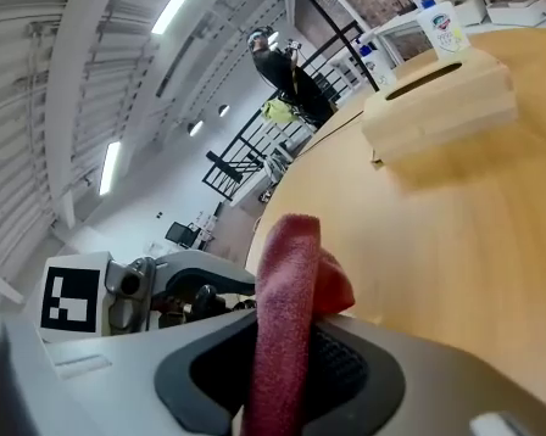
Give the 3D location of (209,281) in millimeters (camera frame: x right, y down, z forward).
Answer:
(-59, 58, 162)

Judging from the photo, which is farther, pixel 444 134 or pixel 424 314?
pixel 444 134

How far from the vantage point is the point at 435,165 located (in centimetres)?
19.7

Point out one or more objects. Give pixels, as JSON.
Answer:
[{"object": "cloth", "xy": [289, 267]}]

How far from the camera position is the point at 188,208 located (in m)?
4.890

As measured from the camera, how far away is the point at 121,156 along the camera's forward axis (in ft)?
11.824

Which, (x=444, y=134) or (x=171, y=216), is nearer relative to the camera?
(x=444, y=134)

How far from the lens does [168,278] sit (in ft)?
0.502

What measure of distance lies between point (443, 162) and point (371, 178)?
11.7cm

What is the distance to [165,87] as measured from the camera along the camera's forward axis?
10.212 ft

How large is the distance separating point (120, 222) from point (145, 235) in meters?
0.693

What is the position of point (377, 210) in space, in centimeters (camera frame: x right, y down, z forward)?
(15.0, -1.2, 24.3)

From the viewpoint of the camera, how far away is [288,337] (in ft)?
0.258

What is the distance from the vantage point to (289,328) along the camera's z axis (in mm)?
81

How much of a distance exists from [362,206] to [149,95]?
442.7 cm

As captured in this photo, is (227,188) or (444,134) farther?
(227,188)

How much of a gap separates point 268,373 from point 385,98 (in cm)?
36.9

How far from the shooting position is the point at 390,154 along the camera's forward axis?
10.12 inches
